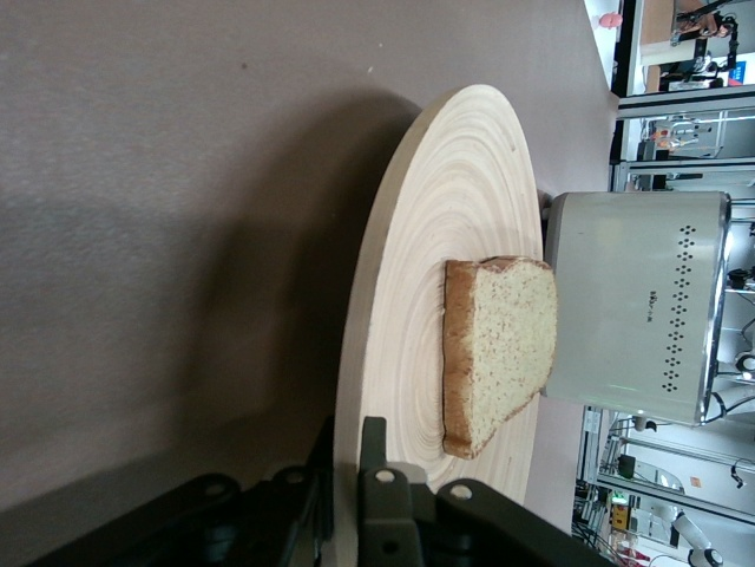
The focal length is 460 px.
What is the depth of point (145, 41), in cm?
11.8
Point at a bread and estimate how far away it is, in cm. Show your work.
Pixel: (499, 319)
Endpoints: (499, 258), (499, 424)
Span in pixels = 424 - 258 = 166 px
Actual span: about 10.4 cm
Distance = focal length * actual span / span in pixels = 460 * 10.4 / 166 = 28.8 cm
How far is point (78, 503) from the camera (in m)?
0.11
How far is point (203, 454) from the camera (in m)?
0.15
